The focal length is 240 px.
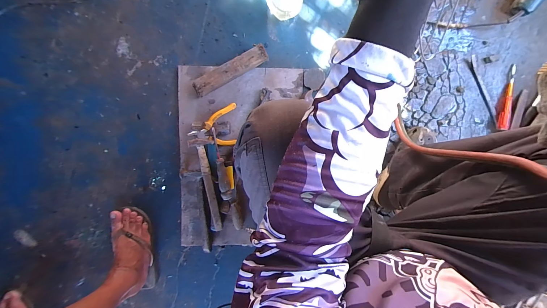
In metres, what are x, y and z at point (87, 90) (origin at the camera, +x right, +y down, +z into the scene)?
(-0.583, -0.200, 0.743)

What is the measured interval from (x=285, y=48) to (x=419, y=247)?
61.2 centimetres

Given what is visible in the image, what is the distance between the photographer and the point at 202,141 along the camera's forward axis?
0.621 meters

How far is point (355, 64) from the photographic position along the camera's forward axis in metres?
0.170

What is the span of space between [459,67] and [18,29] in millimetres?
1364

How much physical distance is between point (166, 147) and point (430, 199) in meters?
0.702

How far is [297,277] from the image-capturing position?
0.199 metres

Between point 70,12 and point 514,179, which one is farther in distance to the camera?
point 70,12

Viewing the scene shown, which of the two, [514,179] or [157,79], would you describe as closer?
[514,179]

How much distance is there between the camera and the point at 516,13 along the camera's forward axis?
2.263 ft

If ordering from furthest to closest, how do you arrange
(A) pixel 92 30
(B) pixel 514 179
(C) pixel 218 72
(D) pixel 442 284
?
1. (A) pixel 92 30
2. (C) pixel 218 72
3. (B) pixel 514 179
4. (D) pixel 442 284

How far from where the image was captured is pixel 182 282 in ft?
2.508

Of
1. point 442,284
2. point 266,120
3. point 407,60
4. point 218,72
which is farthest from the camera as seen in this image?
point 218,72

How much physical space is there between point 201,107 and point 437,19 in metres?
0.740

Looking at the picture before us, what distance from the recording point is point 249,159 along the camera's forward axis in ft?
0.912

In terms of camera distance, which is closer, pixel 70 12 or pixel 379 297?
pixel 379 297

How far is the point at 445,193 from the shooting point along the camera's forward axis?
450mm

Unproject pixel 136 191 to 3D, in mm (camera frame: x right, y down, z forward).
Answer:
(-415, 113, 719)

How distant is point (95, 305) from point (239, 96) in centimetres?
59.4

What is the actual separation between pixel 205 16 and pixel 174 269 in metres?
0.774

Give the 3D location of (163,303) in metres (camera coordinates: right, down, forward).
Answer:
(-0.355, 0.482, 0.765)

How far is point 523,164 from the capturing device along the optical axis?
1.089ft

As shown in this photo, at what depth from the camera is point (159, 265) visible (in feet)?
2.478
